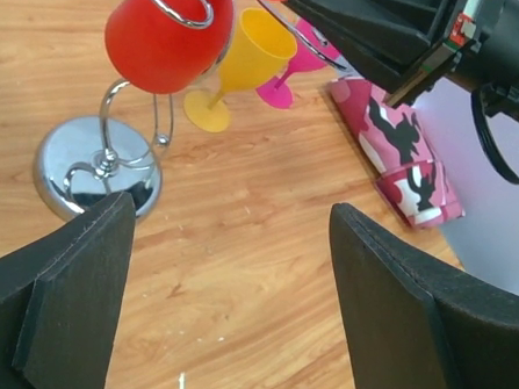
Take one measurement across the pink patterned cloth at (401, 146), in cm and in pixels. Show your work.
Physical size: about 9.8 cm
Opposite edges: (371, 161), (423, 136)
Apparent size = sqrt((423 - 371)^2 + (161 - 136)^2) = 58 px
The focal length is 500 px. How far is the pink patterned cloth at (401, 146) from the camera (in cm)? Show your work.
Depth = focal length * physical size / apparent size = 500 * 9.8 / 58 = 84.5 cm
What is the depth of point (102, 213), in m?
0.126
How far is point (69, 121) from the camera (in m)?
0.574
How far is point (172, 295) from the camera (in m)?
0.541
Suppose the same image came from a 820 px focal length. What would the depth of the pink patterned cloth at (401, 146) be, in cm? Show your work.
Depth = focal length * physical size / apparent size = 820 * 9.8 / 58 = 138.6 cm
